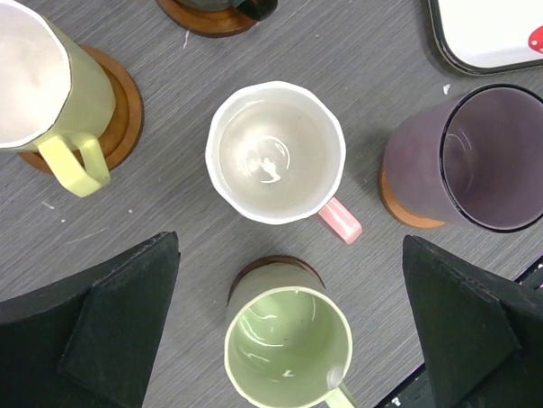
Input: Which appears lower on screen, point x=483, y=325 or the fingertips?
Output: Point x=483, y=325.
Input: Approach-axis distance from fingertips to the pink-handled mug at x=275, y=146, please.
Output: Roughly 16.6 centimetres.
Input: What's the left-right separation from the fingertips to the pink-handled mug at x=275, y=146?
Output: Left: 1.5 centimetres.
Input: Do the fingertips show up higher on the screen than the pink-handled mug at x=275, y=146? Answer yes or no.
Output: No.
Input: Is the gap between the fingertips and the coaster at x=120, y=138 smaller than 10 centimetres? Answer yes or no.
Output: No.
